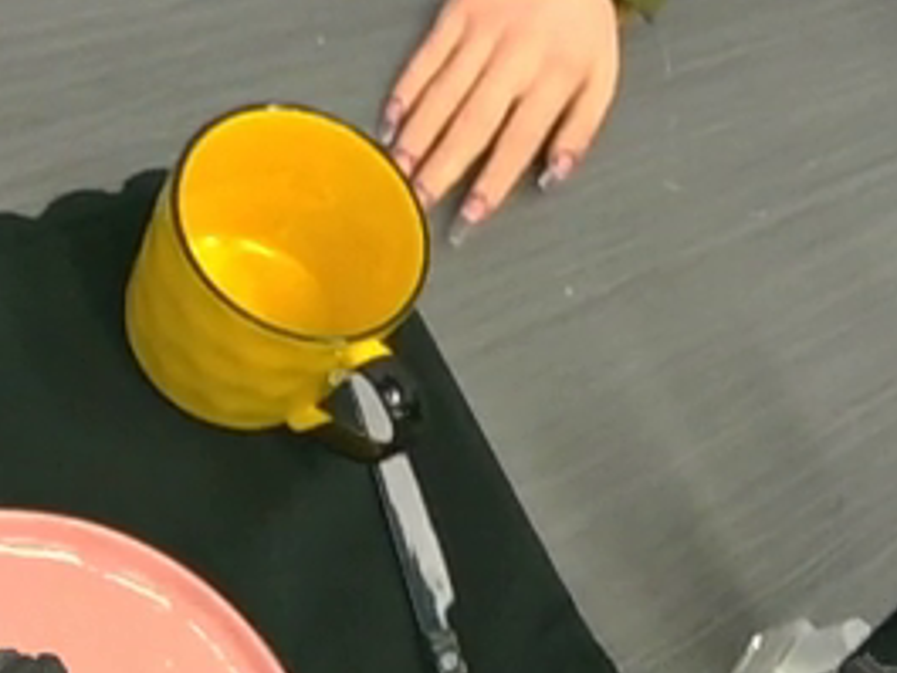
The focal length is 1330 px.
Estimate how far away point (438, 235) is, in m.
0.562
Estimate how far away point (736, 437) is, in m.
0.600
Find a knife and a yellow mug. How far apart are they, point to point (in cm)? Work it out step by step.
Knife: pixel (414, 529), depth ≈ 49.6 cm
Yellow mug: pixel (286, 251), depth ≈ 50.3 cm
Difference across the image ≈ 11.6 cm
Depth difference = 50.3 - 49.6 = 0.7 cm
Total distance = sqrt(difference across the image^2 + depth difference^2) = sqrt(11.6^2 + 0.7^2) = 11.6 cm
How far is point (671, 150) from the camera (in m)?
0.644
